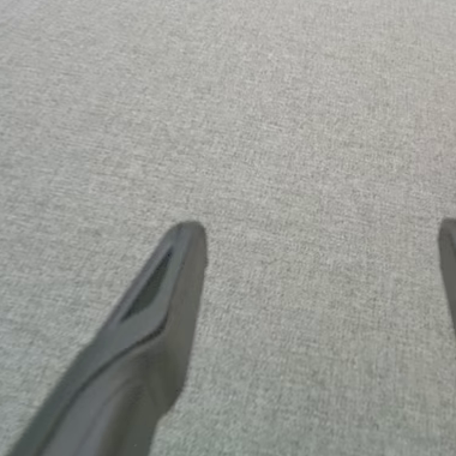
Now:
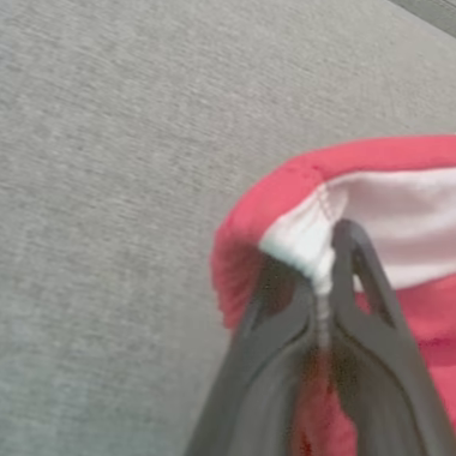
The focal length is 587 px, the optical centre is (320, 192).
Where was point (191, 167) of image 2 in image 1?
out of view
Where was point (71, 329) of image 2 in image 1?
out of view
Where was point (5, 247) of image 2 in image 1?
out of view
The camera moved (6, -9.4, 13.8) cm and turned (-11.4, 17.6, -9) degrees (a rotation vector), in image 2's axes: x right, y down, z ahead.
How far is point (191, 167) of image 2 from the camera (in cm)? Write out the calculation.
Same point in image 1: out of view, so can't triangulate
Estimated depth ≈ 16.7 cm
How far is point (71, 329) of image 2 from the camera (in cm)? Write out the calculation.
Same point in image 1: out of view, so can't triangulate
Estimated depth ≈ 12.5 cm
